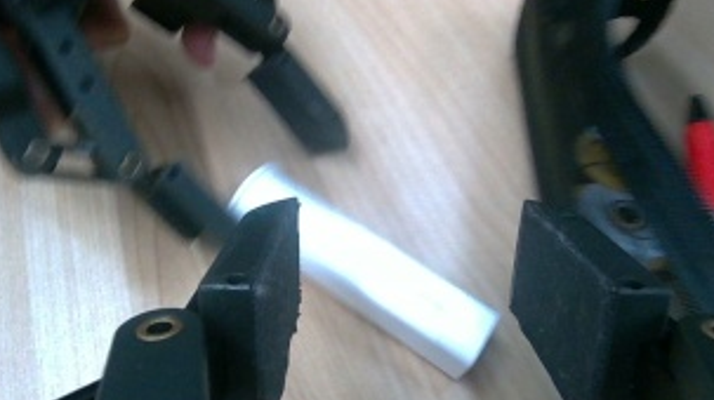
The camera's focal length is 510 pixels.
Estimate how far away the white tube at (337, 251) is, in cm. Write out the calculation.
Actual span ~ 9.0 cm
Edge pixels: (243, 186), (482, 350)
Span in pixels = sqrt((482 - 243)**2 + (350 - 186)**2) = 290 px
Depth = focal length * actual span / span in pixels = 510 * 9.0 / 290 = 15.8 cm
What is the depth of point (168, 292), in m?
0.169
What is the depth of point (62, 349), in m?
0.158
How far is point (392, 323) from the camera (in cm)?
16.0
